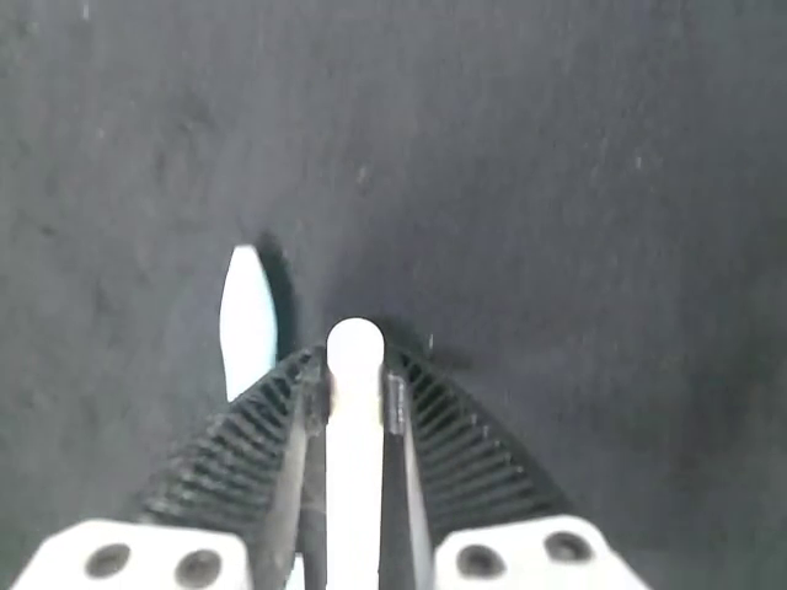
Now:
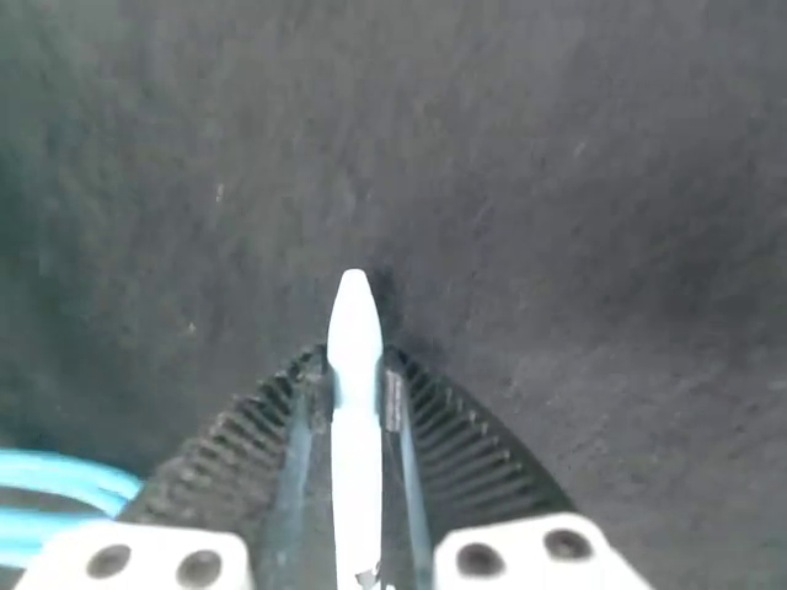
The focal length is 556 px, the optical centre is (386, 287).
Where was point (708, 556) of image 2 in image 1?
out of view
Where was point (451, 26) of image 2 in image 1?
out of view
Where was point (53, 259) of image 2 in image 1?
out of view
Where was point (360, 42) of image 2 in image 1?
out of view
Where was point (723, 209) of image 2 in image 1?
hidden
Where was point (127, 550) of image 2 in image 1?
on the gripper
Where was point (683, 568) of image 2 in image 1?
out of view
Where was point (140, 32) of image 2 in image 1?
out of view
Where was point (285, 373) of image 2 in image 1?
on the gripper
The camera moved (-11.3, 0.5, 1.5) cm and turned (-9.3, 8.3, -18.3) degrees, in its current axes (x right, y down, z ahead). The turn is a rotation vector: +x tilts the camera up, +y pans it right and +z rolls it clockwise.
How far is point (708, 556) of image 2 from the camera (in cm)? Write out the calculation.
In image 1: out of view, so can't triangulate
Estimated depth ~ 15.8 cm
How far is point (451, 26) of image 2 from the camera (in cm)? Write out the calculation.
In image 1: out of view, so can't triangulate
Estimated depth ~ 9.5 cm
